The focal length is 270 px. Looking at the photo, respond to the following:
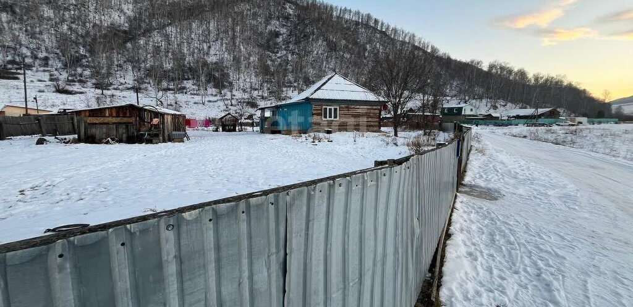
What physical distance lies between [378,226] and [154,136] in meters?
19.6

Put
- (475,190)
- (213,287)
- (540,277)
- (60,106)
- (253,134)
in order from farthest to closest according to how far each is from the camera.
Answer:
1. (60,106)
2. (253,134)
3. (475,190)
4. (540,277)
5. (213,287)

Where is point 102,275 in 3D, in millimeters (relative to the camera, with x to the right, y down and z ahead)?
(-779, 444, 971)

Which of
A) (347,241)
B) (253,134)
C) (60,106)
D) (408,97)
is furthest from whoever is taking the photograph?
(60,106)

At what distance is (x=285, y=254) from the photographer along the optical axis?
5.40 feet

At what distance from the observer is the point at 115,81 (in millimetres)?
70375

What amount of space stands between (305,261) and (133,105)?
19.8 m

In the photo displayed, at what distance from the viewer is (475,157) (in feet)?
46.3

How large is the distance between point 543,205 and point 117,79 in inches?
3549

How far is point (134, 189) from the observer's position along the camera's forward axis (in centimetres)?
700

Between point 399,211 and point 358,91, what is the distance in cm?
2430

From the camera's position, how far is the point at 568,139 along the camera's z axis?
27000 mm

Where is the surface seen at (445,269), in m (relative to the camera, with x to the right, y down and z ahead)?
(1.85, 1.67, 3.84)

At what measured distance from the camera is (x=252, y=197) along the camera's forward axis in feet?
4.72

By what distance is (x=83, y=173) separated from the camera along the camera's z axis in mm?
8539

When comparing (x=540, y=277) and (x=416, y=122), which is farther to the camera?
(x=416, y=122)

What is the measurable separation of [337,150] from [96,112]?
15486 mm

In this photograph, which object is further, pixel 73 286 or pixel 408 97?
pixel 408 97

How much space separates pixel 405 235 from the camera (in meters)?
2.94

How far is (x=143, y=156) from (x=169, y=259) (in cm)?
1340

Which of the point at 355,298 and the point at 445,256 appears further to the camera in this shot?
the point at 445,256

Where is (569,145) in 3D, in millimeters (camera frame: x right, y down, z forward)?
(21307, -650, 22484)

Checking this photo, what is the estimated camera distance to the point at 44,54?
238ft
